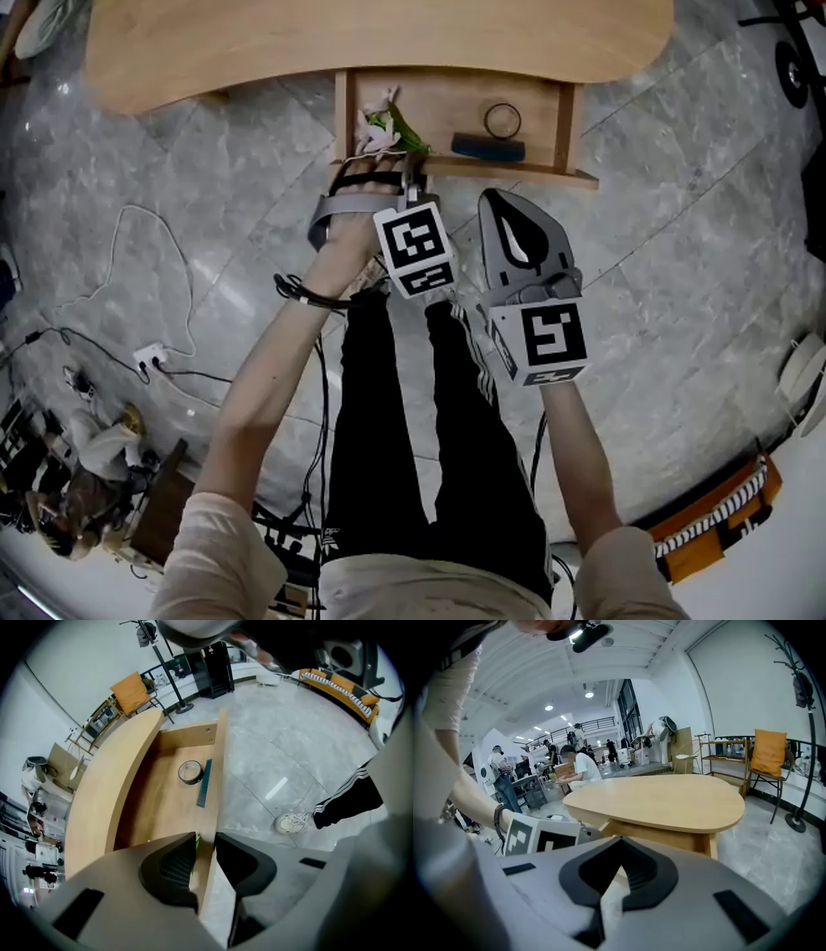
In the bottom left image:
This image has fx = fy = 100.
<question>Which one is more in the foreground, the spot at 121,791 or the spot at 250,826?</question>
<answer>The spot at 121,791</answer>
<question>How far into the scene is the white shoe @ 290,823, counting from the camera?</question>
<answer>36 centimeters</answer>
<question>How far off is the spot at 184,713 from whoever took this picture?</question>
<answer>118 centimeters</answer>
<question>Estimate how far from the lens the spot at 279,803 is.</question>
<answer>46 centimeters</answer>
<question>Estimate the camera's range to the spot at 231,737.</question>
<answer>75 centimeters</answer>
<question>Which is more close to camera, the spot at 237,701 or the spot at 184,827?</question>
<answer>The spot at 184,827</answer>
